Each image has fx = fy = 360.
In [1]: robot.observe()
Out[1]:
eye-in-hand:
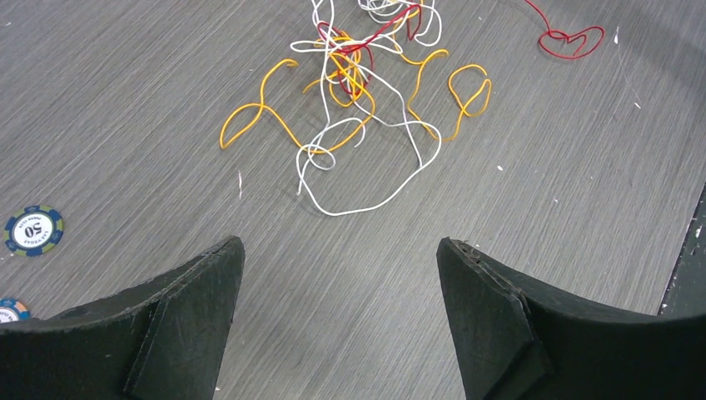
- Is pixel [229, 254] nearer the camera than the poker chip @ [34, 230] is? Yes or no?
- yes
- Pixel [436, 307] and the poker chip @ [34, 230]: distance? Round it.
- approx. 33 cm
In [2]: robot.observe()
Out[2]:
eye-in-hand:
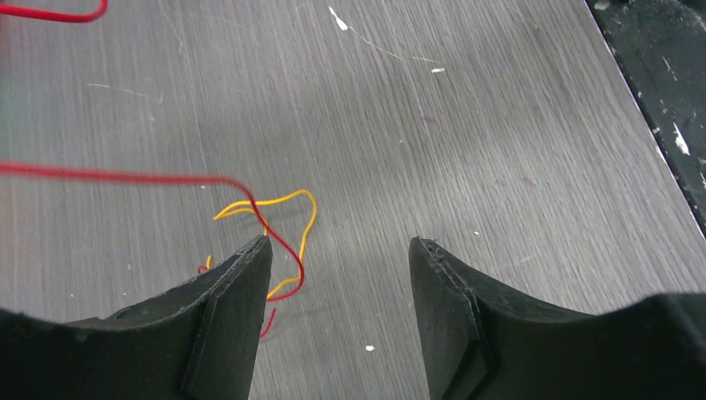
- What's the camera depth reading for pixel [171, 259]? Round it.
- approx. 28 cm
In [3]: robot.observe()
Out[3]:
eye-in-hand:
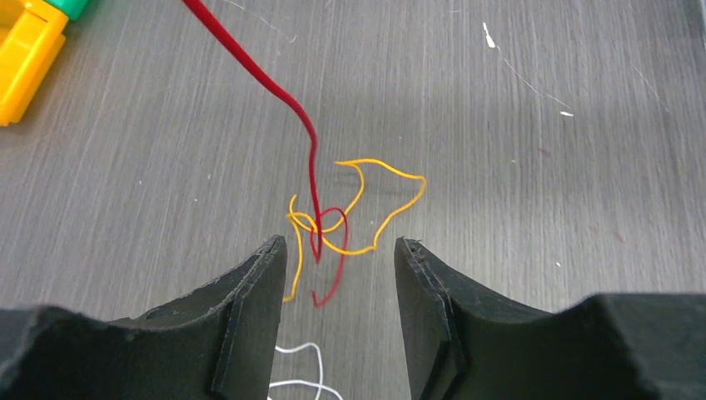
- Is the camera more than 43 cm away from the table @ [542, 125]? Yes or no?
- no
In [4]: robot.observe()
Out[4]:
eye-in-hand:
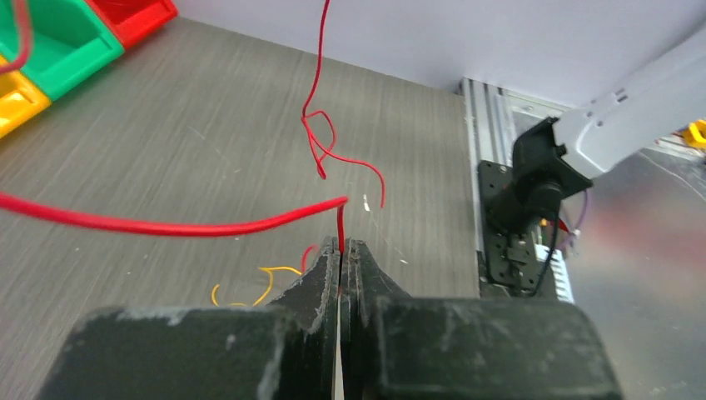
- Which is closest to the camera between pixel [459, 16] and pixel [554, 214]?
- pixel [554, 214]
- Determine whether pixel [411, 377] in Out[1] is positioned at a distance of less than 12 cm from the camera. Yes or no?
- no
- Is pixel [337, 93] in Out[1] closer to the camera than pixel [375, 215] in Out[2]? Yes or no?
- no
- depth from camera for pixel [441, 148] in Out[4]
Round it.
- approx. 56 cm
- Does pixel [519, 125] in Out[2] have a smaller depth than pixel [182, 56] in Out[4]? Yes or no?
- yes
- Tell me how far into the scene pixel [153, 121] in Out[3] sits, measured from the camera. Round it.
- approx. 32 cm
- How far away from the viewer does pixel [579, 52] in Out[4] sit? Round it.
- approx. 61 cm
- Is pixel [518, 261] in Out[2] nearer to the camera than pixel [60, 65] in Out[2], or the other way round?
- pixel [518, 261] in Out[2]
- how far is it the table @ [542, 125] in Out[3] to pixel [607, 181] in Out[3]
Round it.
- approx. 6 cm
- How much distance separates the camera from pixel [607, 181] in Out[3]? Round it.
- approx. 24 cm
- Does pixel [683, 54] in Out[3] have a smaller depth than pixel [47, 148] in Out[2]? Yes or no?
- yes
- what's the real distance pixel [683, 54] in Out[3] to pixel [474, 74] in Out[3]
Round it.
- approx. 15 cm
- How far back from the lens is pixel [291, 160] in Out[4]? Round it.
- approx. 48 cm
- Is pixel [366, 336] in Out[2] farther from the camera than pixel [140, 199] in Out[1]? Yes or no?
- no
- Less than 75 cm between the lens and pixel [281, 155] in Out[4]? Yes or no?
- yes
